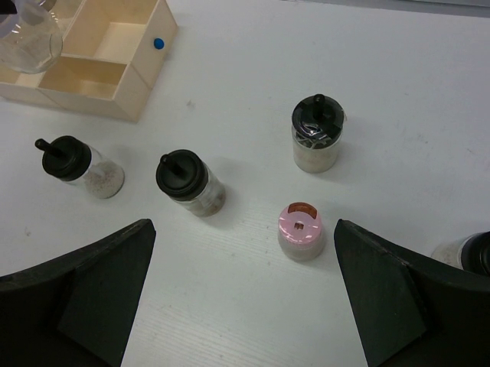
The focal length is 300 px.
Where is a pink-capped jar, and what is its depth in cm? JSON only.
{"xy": [302, 238], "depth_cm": 31.7}
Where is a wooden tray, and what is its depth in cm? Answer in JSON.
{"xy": [104, 74], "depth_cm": 55.5}
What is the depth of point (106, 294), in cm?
10.1
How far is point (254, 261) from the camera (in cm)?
42.1
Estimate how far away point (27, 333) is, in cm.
6.6
